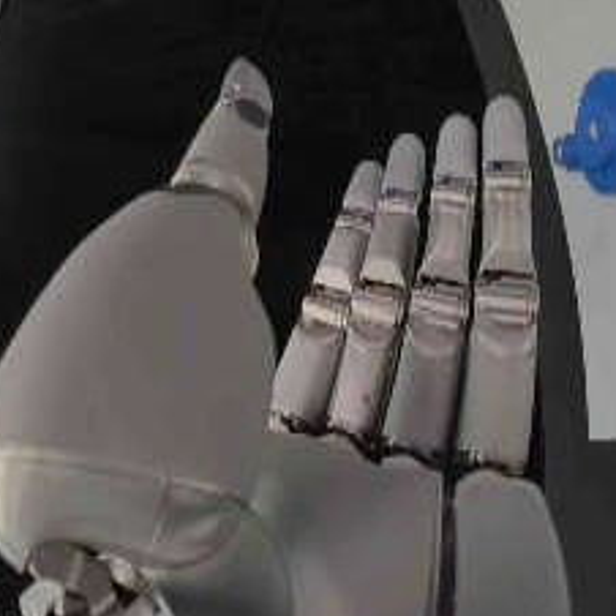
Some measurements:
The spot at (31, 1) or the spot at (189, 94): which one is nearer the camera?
The spot at (189, 94)
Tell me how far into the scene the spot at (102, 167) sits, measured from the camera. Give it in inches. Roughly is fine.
~32 inches
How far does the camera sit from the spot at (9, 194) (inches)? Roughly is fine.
~34 inches
